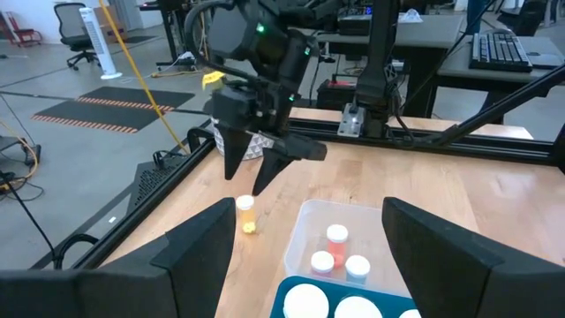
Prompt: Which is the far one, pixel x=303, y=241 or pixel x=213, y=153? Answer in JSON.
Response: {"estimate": "pixel x=213, y=153"}

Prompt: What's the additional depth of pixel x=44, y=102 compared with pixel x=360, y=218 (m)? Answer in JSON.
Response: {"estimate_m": 2.965}

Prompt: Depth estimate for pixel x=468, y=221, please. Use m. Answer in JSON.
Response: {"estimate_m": 0.455}

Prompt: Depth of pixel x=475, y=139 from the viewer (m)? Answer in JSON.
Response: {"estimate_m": 0.626}

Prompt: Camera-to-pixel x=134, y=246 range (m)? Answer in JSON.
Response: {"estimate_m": 0.443}

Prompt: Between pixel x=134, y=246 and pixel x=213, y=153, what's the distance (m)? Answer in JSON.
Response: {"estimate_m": 0.277}

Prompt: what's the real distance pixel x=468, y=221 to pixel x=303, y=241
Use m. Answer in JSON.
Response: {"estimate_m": 0.272}

